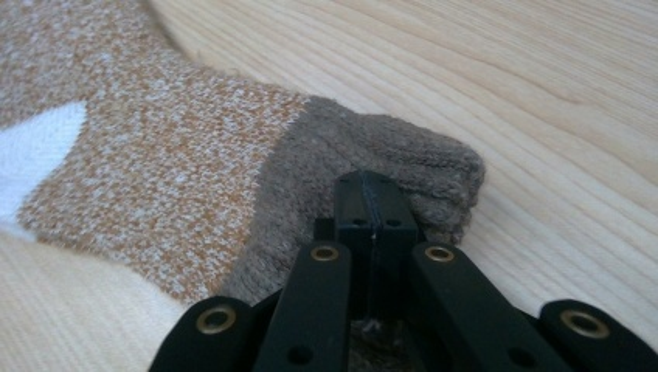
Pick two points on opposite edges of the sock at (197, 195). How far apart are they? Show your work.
Physical size ≈ 8.9 cm
Edges: (158, 285), (249, 79)
Apparent size = √((249 − 158)² + (285 − 79)²) = 225 px
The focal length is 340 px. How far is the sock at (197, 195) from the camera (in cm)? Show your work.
Distance = focal length × physical size / apparent size = 340 × 8.9 / 225 = 13.4 cm
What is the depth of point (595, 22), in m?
0.163
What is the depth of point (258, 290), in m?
0.095
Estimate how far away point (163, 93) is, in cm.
15.3
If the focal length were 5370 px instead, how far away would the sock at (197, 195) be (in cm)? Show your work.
Distance = focal length × physical size / apparent size = 5370 × 8.9 / 225 = 212.4 cm
